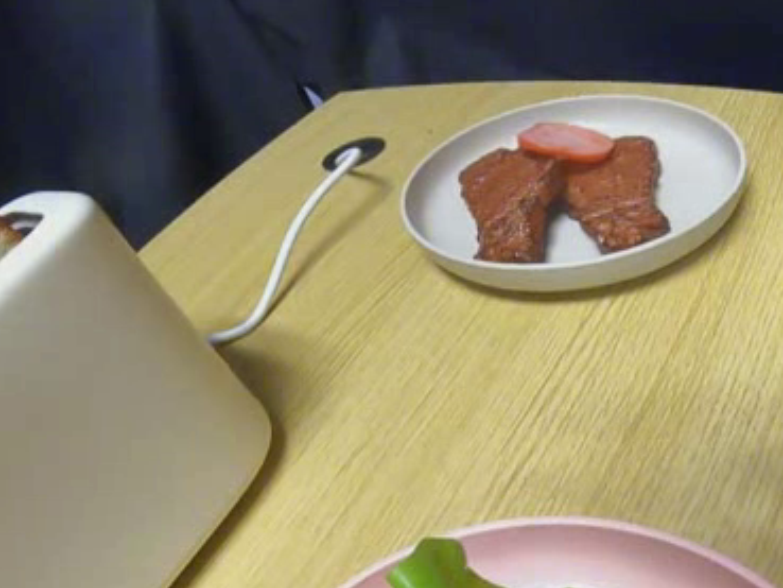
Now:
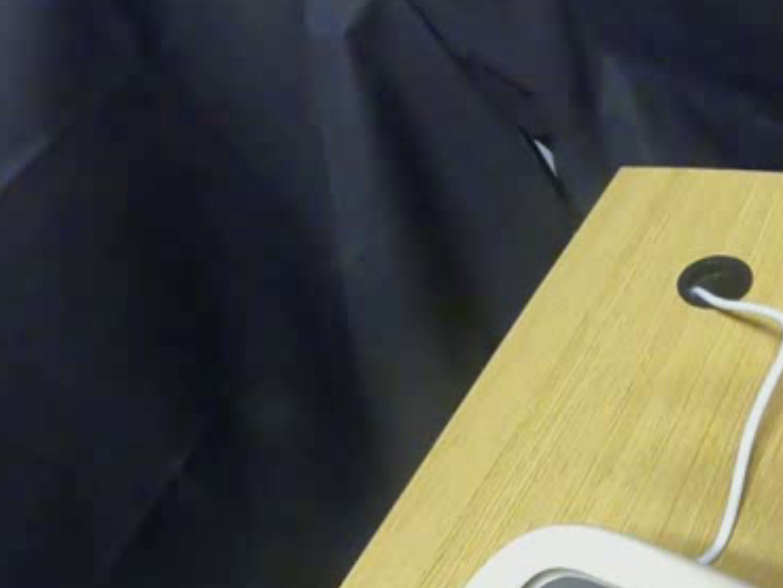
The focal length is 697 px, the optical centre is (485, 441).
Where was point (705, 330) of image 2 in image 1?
[323, 186]
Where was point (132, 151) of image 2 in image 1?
out of view
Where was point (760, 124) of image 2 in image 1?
[486, 63]
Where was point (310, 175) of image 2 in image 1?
[103, 106]
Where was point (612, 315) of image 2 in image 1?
[263, 187]
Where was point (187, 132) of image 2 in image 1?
[11, 65]
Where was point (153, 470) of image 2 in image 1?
out of view
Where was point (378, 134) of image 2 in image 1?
[164, 74]
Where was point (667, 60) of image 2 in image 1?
[415, 12]
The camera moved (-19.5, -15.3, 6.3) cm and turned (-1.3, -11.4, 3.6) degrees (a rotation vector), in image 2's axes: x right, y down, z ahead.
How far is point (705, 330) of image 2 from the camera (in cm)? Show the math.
Match in image 1: (323, 186)
Lens distortion: too large to triangulate
Estimated depth ≈ 46.6 cm
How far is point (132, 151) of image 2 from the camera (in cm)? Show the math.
Match in image 1: out of view, so can't triangulate
Estimated depth ≈ 64.2 cm
